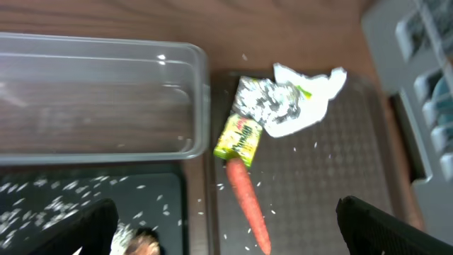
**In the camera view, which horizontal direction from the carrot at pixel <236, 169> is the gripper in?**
left

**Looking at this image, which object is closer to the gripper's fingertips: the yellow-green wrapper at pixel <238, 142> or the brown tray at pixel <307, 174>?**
the yellow-green wrapper

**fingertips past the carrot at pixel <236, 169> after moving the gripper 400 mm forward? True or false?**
true

